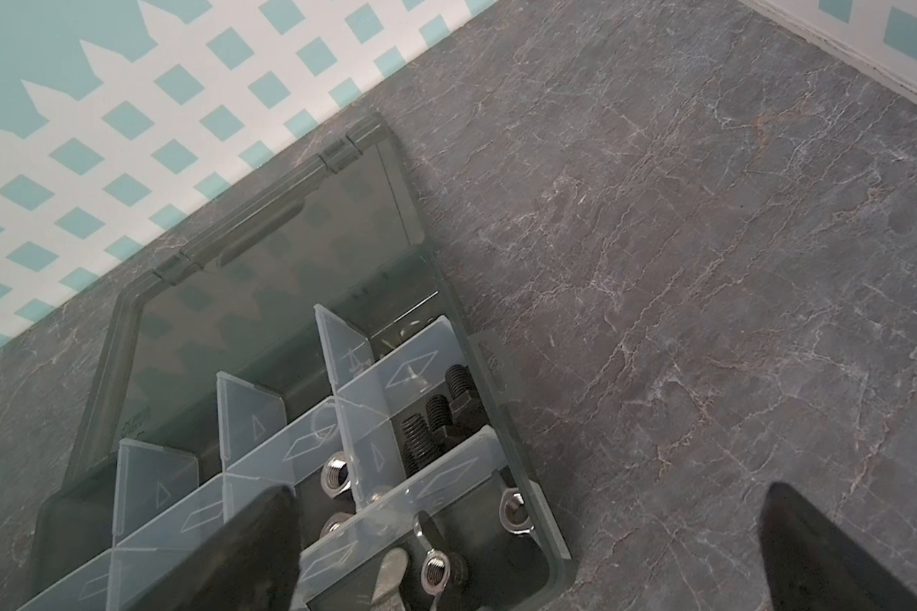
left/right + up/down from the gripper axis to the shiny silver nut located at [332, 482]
left: 11.7 cm / down: 16.5 cm
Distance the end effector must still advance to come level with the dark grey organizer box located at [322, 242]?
31.6 cm
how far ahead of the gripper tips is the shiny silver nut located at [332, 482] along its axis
14.1 cm
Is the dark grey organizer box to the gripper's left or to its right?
left
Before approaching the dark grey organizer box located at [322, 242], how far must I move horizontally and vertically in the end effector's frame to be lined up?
left: 17.5 cm / down: 9.9 cm
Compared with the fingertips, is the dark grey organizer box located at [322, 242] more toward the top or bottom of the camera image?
top
